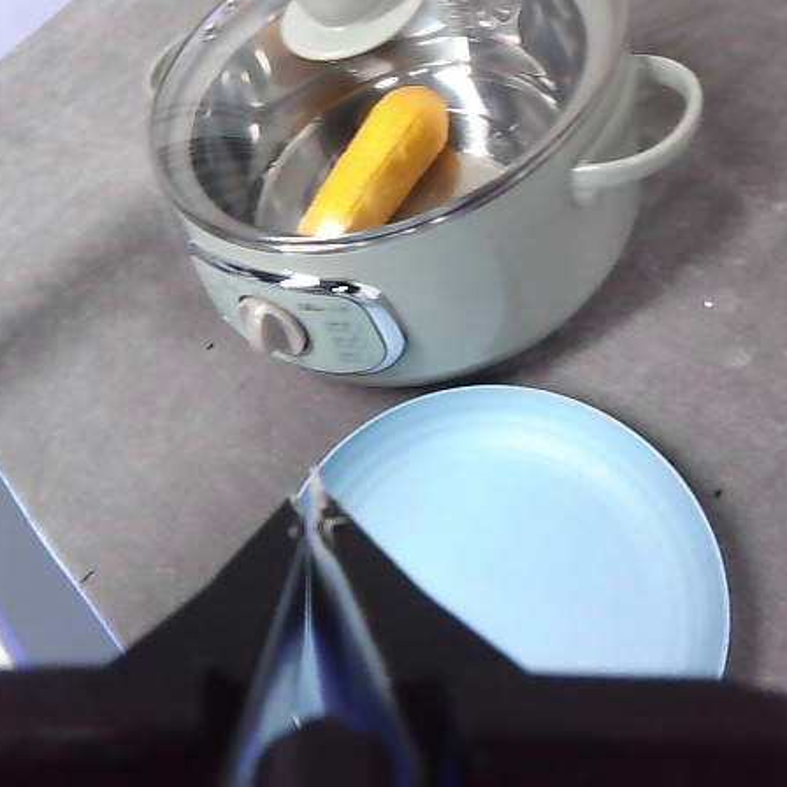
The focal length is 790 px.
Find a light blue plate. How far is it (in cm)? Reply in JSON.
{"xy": [517, 501], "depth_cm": 38.3}
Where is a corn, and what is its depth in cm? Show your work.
Pixel: (399, 137)
Opposite edges: (346, 148), (409, 192)
Size in pixels = √((409 − 346)² + (192 − 148)²) = 77 px
Real size ≈ 4.3 cm
Depth = focal length × real size / size in pixels = 790 × 4.3 / 77 = 44.1 cm
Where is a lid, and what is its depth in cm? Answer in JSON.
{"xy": [505, 27], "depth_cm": 43.0}
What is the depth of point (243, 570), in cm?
10.1
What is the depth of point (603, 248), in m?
0.390
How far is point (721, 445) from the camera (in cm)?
37.4
